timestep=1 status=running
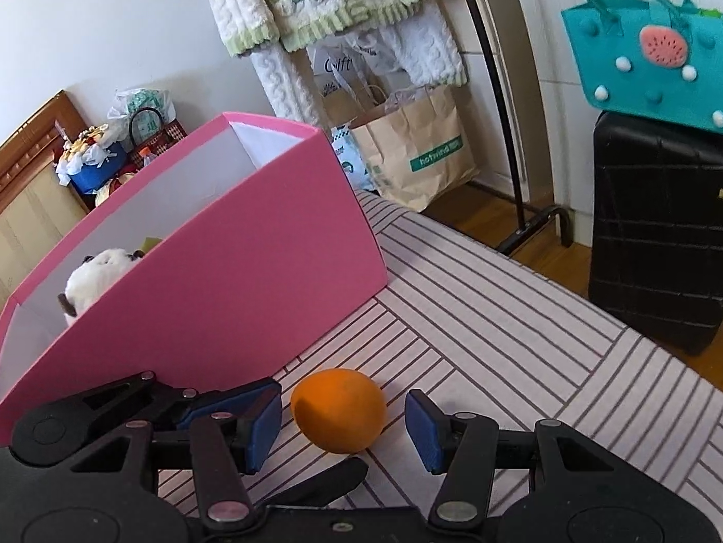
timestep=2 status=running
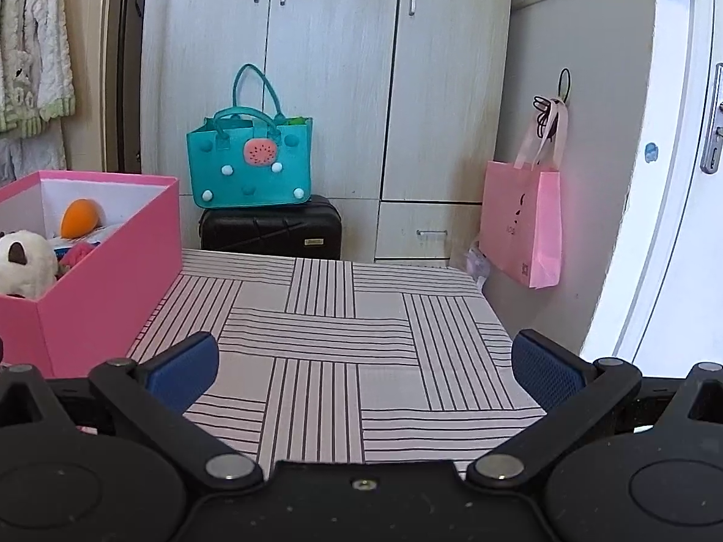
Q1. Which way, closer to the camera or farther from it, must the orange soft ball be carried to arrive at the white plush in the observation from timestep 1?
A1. Farther.

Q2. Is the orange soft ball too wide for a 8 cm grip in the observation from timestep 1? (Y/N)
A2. N.

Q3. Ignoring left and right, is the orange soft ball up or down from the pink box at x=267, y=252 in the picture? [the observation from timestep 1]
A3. Down.

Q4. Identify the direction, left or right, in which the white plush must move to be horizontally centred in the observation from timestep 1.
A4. Right.

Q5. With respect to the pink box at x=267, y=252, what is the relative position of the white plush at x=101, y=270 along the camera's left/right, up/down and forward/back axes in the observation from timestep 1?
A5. 13.2 cm to the left, 0.1 cm down, 4.1 cm forward.

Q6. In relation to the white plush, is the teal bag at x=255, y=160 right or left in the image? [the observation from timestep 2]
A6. Right.

